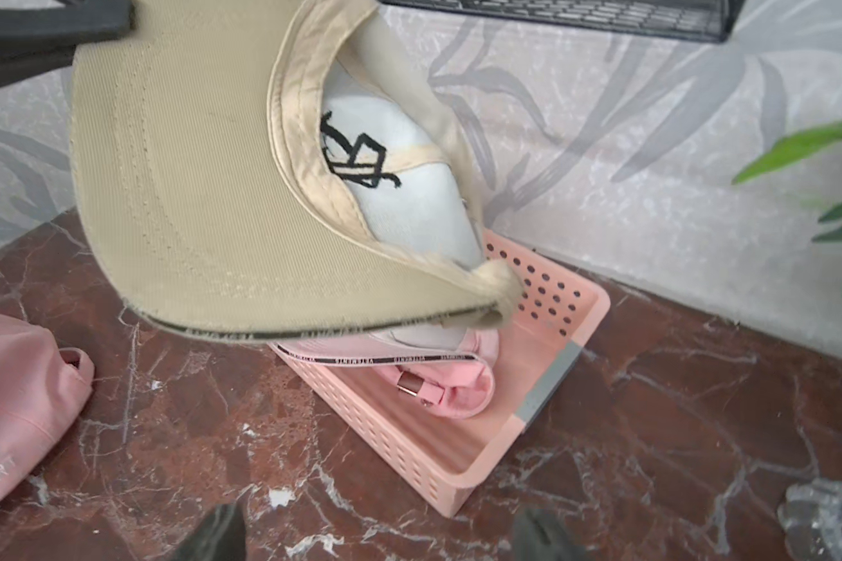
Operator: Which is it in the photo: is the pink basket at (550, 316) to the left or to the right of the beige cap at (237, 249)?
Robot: right
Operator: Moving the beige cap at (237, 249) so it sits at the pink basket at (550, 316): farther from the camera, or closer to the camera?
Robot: farther
